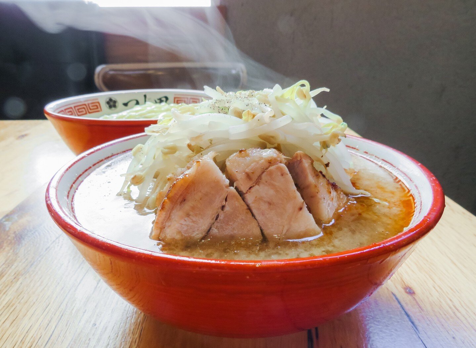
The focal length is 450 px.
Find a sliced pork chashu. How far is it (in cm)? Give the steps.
Pixel: (271, 194)
Endpoints: (240, 150), (302, 237)
Size in pixels = √((302 − 240)² + (237 − 150)²) = 107 px
Real size ≈ 5.3 cm
Depth = focal length × real size / size in pixels = 450 × 5.3 / 107 = 22.3 cm
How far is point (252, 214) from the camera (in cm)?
22.6
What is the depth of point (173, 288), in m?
0.18
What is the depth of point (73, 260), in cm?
27.4
